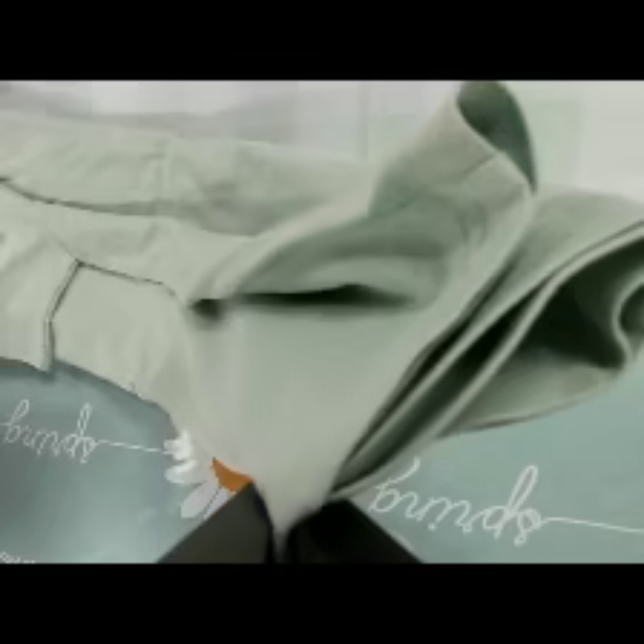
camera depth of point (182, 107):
0.44 m.
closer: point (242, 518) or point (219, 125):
Point (242, 518).
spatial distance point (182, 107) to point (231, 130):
0.04 m.
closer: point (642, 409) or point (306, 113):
Point (642, 409).
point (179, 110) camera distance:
0.44 m.
